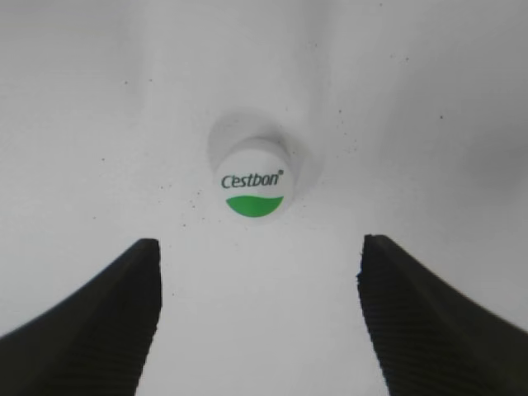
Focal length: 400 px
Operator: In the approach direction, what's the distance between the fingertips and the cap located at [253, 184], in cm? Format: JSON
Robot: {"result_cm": 2.0}
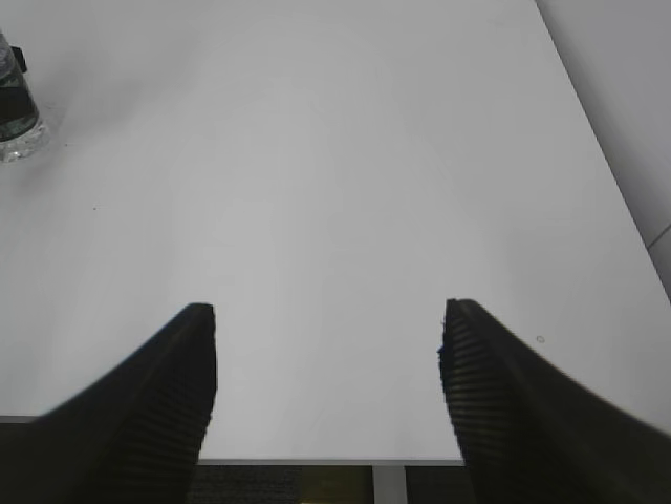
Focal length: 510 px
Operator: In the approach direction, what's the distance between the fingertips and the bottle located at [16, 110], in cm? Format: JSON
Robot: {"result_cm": 32.8}
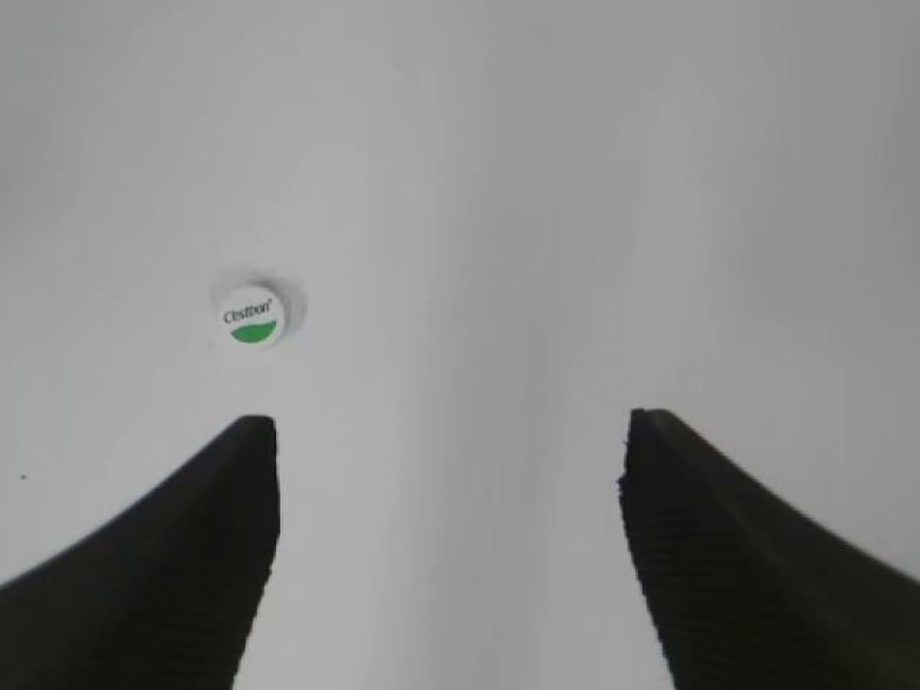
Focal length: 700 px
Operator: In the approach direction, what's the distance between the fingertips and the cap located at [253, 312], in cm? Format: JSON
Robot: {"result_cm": 19.5}
